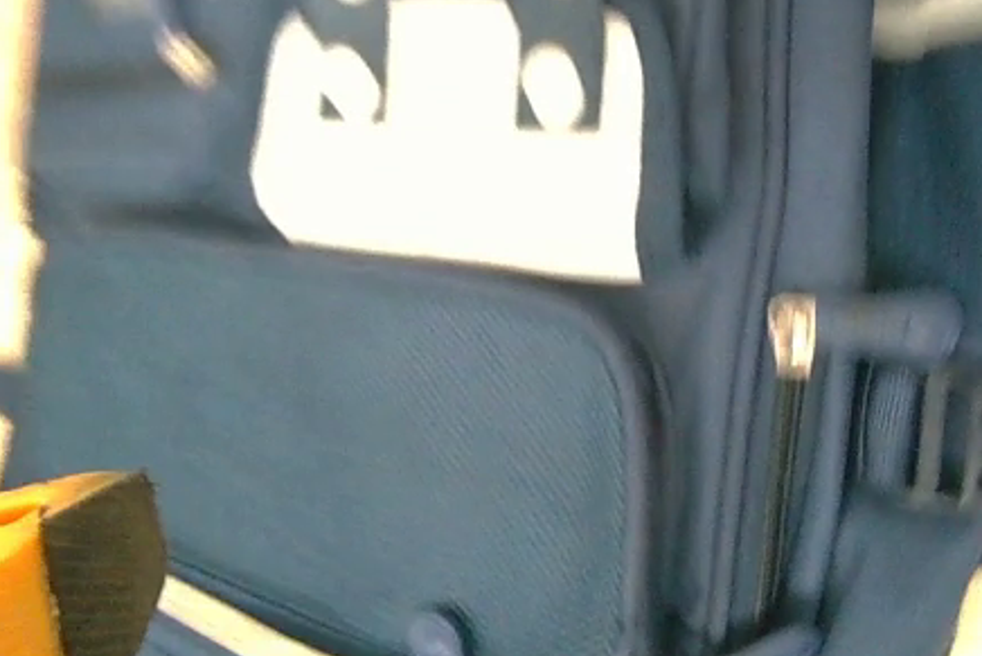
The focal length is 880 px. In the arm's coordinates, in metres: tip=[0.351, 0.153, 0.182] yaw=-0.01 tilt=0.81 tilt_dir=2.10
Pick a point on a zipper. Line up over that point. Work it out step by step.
Zipper: at (784, 406)
Where the gripper would land: (843, 459)
Gap right in the image ≈ -0.011 m
Gap up in the image ≈ 0.012 m
Image right, in the arm's axes = (cos(yaw), sin(yaw)) = (cos(-0.01), sin(-0.01)) = (1.000, -0.010)
Image up, in the arm's axes = (-sin(yaw), cos(yaw)) = (0.010, 1.000)
Move = gap right * image right + gap up * image up = -0.011 * (1.000, -0.010) + 0.012 * (0.010, 1.000) = (-0.011, 0.012) m
Target = tip + move = (0.351, 0.153) + (-0.011, 0.012) = (0.340, 0.165) m
Distance to move = sqrt((-0.011)^2 + 0.012^2) = 0.016 m
Lined up before moving (within 0.02 m)? 0.016 < 0.02, so yes
